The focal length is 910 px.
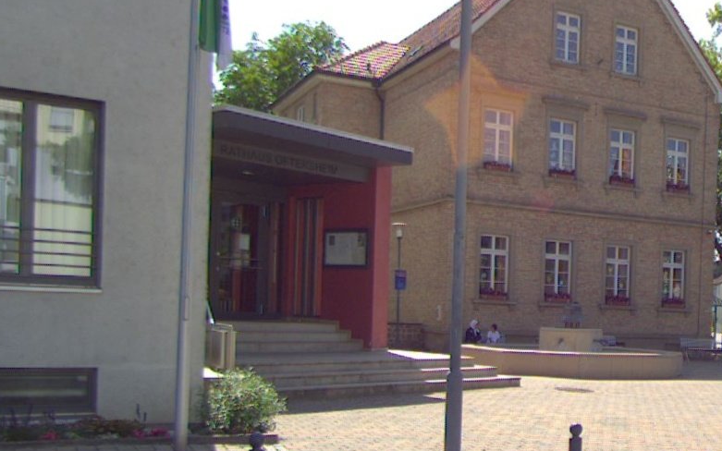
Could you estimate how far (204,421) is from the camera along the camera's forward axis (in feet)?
32.7

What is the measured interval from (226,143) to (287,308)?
175 inches

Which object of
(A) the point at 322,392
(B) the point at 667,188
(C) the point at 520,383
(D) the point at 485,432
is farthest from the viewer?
(B) the point at 667,188

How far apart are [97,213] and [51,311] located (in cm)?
111

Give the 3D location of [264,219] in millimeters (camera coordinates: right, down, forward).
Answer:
(-1956, -102, 20844)

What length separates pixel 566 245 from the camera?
31672 millimetres

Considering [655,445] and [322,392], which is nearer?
[655,445]

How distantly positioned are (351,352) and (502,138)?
1746cm

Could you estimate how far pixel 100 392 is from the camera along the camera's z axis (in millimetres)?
10703

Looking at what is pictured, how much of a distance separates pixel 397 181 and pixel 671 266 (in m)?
10.8

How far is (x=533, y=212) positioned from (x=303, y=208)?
13.4 metres

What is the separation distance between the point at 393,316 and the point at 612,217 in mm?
8602

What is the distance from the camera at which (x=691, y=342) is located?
32849mm

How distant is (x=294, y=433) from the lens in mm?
10048

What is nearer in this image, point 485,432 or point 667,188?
point 485,432

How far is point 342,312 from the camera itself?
18522 mm

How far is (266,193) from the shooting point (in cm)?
1979

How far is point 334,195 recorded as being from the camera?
18.8m

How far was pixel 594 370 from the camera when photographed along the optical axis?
2132 cm

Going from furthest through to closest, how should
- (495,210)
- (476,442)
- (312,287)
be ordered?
(495,210) > (312,287) > (476,442)

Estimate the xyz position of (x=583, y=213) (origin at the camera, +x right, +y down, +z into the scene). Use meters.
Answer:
(7.86, -0.48, 31.79)

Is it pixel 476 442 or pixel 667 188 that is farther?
pixel 667 188

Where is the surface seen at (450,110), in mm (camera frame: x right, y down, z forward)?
(611, -734, 6191)
